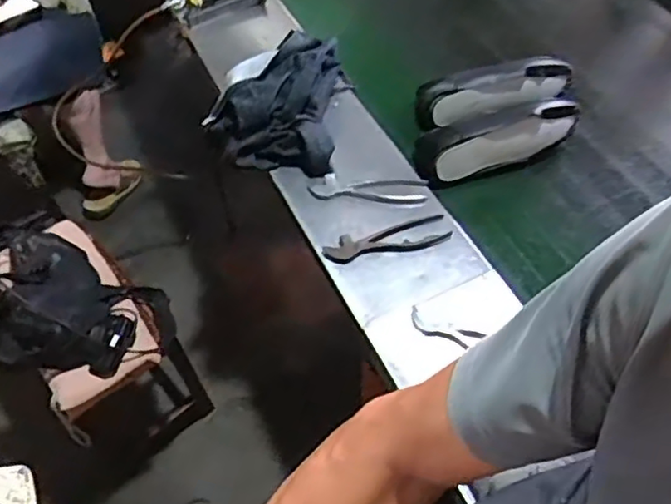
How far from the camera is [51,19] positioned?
5.417 ft

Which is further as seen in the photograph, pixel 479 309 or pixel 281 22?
pixel 281 22

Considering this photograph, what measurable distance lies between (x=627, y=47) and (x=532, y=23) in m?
0.21

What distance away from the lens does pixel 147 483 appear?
143.7 cm

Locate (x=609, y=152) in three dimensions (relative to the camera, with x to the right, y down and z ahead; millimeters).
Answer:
(495, -179, 1148)

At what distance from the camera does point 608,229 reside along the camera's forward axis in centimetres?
104.2

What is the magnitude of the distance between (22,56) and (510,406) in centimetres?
162.1

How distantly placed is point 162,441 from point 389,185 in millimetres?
834

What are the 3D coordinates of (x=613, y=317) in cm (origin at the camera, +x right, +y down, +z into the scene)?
(12.6, 3.0, 28.7)

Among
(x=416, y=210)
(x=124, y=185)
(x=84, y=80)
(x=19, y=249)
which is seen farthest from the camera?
(x=124, y=185)

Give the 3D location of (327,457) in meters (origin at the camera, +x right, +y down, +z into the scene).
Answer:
(-0.005, 0.138, 0.428)

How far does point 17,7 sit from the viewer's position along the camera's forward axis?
168.8 centimetres

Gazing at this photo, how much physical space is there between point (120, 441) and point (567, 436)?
130.6cm

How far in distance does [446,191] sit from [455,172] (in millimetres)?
40

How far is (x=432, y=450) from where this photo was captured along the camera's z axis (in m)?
0.39

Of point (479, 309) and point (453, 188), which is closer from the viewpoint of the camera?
point (479, 309)

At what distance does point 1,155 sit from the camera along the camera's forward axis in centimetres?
155.1

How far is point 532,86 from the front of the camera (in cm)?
117.6

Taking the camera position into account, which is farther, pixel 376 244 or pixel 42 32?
pixel 42 32

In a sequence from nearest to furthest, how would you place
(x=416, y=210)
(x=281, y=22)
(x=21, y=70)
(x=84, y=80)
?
(x=416, y=210) < (x=281, y=22) < (x=21, y=70) < (x=84, y=80)

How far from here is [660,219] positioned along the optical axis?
276 millimetres

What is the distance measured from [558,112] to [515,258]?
0.965 ft

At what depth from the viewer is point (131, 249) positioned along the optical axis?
1.78 m
